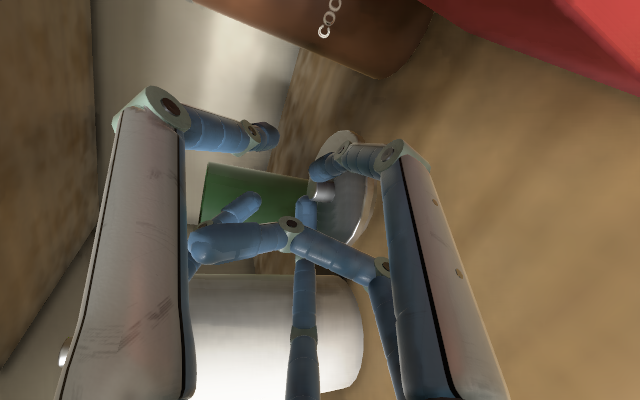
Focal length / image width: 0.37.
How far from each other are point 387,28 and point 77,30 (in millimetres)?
399

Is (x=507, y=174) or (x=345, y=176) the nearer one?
(x=507, y=174)

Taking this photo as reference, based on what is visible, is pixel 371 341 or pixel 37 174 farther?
pixel 37 174

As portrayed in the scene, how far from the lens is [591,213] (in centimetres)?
9.1

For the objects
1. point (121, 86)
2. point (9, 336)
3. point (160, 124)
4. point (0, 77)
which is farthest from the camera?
point (121, 86)

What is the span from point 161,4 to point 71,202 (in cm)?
32.0

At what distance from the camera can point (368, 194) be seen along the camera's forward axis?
0.140 metres

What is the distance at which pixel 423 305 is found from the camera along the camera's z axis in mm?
45

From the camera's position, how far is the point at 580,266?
3.60 inches

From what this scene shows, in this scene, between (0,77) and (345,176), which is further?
(0,77)

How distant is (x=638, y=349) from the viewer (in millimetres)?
78

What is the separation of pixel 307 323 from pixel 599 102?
0.155 m

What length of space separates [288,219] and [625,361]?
0.124 m

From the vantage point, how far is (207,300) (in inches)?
6.36

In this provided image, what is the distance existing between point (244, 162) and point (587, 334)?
53.2 centimetres

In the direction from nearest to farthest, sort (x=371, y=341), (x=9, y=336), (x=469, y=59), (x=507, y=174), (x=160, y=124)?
(x=160, y=124) → (x=507, y=174) → (x=469, y=59) → (x=371, y=341) → (x=9, y=336)

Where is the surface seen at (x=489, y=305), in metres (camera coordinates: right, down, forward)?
(0.077, 0.048, 0.117)

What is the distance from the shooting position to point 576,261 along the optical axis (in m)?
0.093

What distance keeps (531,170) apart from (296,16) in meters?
0.154

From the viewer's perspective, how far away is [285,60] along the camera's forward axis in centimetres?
46.3

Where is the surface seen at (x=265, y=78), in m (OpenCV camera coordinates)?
(-0.100, -0.222, 0.468)

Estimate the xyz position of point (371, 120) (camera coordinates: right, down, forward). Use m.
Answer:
(0.045, -0.069, 0.221)

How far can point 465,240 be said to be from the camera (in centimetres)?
13.1
